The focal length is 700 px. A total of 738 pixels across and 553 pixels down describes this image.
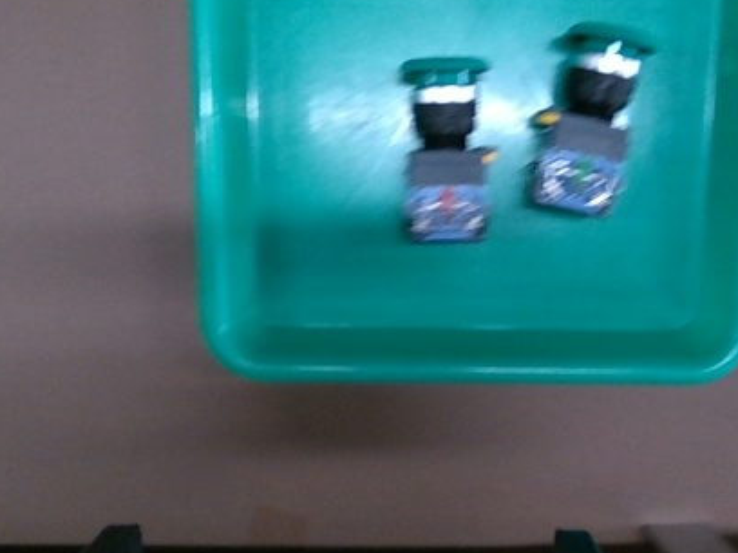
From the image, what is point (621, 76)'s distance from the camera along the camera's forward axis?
290 mm

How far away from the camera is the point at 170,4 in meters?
0.320

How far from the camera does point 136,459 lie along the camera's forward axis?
0.354 metres

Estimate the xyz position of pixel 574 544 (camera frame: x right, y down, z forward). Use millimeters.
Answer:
(40, 53, 134)

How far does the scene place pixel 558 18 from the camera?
31.5 cm

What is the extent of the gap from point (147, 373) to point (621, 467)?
24.0 cm

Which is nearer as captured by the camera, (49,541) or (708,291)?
(708,291)

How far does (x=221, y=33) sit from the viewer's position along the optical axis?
0.305 m

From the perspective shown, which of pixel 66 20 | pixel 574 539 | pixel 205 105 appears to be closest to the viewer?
pixel 574 539

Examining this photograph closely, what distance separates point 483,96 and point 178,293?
0.171m

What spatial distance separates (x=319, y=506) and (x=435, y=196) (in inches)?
6.66

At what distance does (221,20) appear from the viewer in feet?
1.001

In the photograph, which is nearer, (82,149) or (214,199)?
(214,199)

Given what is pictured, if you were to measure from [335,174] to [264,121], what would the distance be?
0.131ft

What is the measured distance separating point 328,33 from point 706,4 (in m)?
0.171

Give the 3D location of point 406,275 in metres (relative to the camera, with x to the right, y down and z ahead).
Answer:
(0.018, 0.000, 0.335)

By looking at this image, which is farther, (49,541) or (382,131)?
(49,541)

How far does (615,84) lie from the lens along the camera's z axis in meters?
0.292

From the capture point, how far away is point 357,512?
353 millimetres

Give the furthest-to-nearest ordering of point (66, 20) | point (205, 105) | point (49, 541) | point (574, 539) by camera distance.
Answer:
1. point (49, 541)
2. point (66, 20)
3. point (205, 105)
4. point (574, 539)

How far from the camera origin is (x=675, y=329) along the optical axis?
12.94 inches

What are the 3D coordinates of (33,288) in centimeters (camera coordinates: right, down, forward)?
(-16.1, 0.6, 34.3)

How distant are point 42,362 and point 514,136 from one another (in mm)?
253
